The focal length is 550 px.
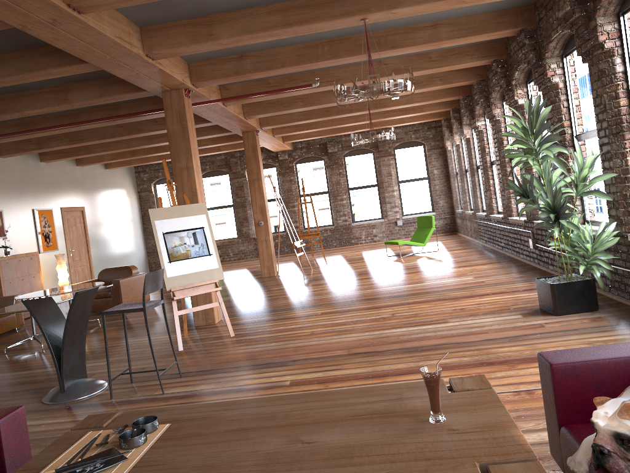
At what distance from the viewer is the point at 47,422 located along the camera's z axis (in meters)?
4.11

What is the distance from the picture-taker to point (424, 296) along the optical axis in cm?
700

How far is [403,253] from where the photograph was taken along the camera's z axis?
1243 cm

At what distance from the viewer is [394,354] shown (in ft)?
15.2

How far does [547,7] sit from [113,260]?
1221cm

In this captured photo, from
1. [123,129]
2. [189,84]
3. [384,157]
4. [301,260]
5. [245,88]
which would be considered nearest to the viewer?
[189,84]

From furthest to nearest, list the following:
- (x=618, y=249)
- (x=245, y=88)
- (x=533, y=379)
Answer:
(x=245, y=88) > (x=618, y=249) > (x=533, y=379)

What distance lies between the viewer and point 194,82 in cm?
702

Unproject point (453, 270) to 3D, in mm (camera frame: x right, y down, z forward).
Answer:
(2262, 957, 8886)

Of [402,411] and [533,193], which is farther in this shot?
[533,193]

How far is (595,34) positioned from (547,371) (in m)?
4.01

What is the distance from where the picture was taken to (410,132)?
1582 cm

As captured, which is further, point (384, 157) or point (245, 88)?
point (384, 157)

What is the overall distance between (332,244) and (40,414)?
12143 millimetres

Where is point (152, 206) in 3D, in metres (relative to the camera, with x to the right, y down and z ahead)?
(-5.00, -0.16, 16.74)

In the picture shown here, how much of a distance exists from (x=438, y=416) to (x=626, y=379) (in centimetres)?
83

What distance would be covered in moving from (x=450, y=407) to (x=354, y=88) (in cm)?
369

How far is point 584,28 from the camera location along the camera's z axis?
515 centimetres

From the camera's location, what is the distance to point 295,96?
984 cm

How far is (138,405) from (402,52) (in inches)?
201

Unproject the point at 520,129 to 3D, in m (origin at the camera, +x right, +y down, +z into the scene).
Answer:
(1.87, -0.74, 4.98)

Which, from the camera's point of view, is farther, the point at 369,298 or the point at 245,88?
the point at 245,88

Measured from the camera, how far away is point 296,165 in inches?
645
